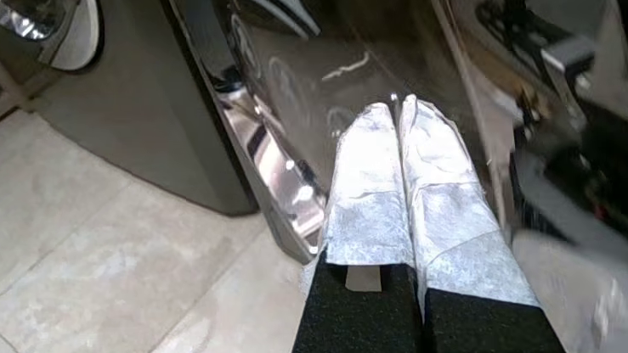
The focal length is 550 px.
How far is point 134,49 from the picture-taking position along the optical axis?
0.75 m

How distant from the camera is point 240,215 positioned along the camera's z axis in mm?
1064

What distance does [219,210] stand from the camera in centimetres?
104.6

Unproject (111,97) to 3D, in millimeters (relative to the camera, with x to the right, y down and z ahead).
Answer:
(-328, -131, 910)

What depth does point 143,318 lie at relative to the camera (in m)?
0.96

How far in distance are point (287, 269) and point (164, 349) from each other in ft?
0.76

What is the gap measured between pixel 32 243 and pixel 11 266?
0.06 m

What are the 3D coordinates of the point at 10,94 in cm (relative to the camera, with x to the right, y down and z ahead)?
(-72.9, -20.0, 136.0)

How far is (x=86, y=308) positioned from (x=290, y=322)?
36.8cm

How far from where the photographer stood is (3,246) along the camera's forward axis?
44.00 inches

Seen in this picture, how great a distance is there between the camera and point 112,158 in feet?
3.73

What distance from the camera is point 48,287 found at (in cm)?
103.9

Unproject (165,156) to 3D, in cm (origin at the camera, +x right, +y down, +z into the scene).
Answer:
(-25.8, -3.7, 97.8)

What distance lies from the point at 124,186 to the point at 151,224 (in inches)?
5.19

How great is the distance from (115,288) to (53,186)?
32.7 centimetres

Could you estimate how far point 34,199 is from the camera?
1187 mm

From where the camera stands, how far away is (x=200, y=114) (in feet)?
2.75
